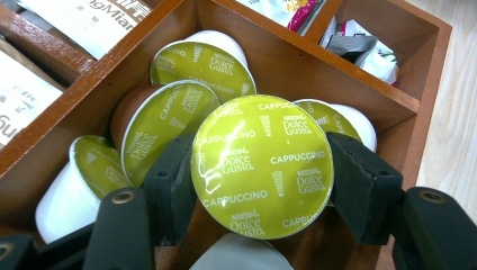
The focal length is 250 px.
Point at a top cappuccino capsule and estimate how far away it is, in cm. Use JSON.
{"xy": [203, 59], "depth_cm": 10.8}
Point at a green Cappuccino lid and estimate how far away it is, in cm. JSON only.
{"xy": [171, 114], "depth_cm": 9.8}
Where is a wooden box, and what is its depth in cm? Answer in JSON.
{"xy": [297, 70], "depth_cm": 12.5}
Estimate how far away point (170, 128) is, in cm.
9.6
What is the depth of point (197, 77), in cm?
11.5
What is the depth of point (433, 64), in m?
0.12
